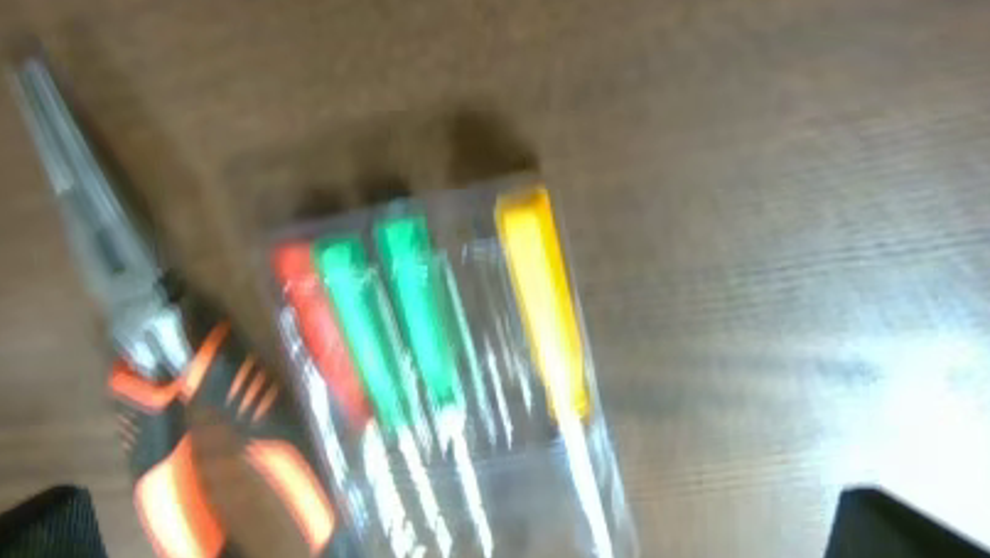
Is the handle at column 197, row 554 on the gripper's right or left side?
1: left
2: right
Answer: 1
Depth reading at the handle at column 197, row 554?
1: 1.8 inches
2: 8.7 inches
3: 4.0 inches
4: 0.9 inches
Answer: 2
